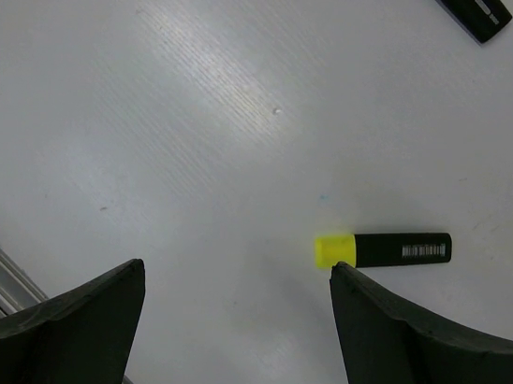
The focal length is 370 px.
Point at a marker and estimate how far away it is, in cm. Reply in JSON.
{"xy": [361, 249], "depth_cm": 28.7}
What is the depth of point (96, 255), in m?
0.340
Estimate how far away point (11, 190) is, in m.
0.343
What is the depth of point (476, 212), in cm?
28.4
